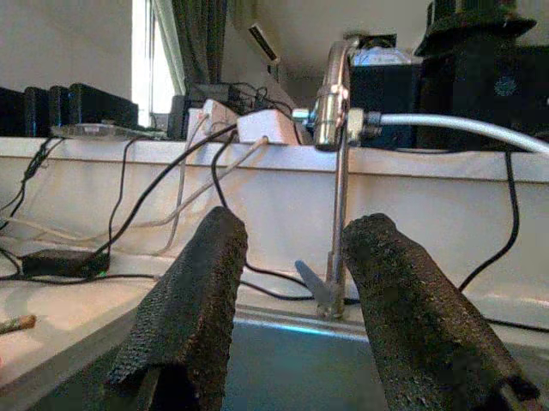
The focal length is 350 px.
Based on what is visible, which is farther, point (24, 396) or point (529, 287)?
point (529, 287)

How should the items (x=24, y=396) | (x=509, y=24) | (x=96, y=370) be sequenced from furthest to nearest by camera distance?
1. (x=509, y=24)
2. (x=96, y=370)
3. (x=24, y=396)

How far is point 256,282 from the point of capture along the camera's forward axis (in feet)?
1.767

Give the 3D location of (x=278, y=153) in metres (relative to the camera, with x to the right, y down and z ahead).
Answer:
(0.008, -0.070, 0.512)

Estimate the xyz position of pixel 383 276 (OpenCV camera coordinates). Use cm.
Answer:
(2.6, 1.8, 8.1)

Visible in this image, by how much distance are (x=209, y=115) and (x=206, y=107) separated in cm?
1.6

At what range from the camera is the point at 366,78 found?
0.584 metres

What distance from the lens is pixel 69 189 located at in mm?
634

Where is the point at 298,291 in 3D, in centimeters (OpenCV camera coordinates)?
(4.0, 13.9, 51.9)

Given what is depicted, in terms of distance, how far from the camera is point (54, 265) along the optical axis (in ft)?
1.877

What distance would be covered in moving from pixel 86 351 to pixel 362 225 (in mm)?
385

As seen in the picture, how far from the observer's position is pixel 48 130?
0.712 metres

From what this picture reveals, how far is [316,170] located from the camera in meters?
0.512

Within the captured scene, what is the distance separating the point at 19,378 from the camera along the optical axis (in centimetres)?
31.6

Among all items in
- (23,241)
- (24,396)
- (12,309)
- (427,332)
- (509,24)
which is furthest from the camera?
(23,241)

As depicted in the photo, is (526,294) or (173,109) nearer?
(526,294)

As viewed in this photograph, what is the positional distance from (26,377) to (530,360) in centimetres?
52.6

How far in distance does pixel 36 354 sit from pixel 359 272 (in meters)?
0.405

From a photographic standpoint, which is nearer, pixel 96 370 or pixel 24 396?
pixel 24 396

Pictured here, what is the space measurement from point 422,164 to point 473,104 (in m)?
0.130

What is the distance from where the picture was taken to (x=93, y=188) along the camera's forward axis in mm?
620

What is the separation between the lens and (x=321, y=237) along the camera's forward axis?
528mm

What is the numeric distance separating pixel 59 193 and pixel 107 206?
11.0 centimetres
